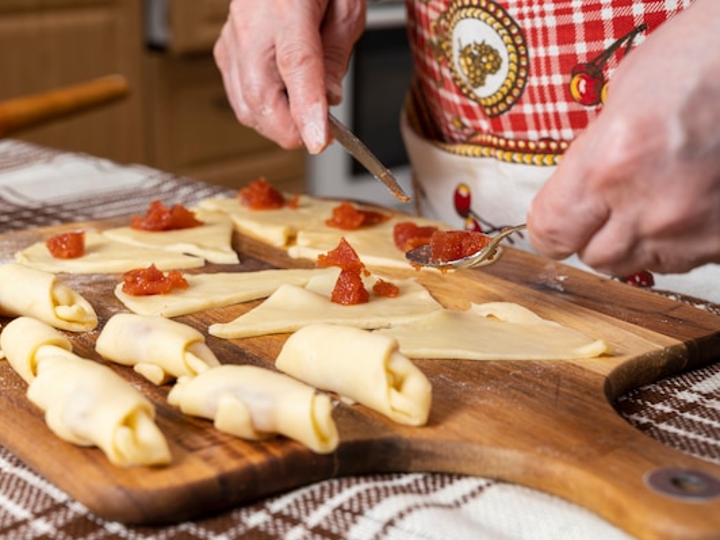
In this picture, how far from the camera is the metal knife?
0.870 m
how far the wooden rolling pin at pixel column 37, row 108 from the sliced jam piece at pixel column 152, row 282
0.273 m
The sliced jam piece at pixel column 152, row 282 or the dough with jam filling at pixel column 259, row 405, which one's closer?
The dough with jam filling
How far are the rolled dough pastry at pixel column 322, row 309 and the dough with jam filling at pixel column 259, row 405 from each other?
0.140 m
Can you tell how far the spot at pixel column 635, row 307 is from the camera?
0.789 m
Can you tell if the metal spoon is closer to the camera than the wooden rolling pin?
Yes
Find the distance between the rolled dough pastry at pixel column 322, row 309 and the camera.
0.773 m
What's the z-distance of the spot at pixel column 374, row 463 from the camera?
0.645 m
